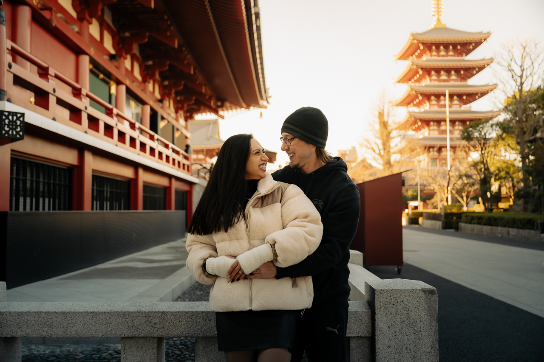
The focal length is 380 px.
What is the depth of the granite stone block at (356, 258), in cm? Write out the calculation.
Opposite edges: (349, 249), (362, 266)
True size ~ 25.3 cm
Apparent size = sqrt((362 - 349)**2 + (266 - 249)**2) = 21 px
Distance = focal length * true size / apparent size = 380 * 25.3 / 21 = 457.8 cm
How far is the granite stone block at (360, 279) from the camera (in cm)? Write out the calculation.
Opposite edges: (357, 264), (357, 300)
True size ~ 31.2 cm
Apparent size = 300 - 264 = 36 px
Distance = focal length * true size / apparent size = 380 * 31.2 / 36 = 329.3 cm
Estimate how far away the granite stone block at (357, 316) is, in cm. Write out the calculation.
Opposite edges: (358, 300), (358, 336)
True size ~ 20.5 cm
Apparent size = 336 - 300 = 36 px
Distance = focal length * true size / apparent size = 380 * 20.5 / 36 = 216.4 cm
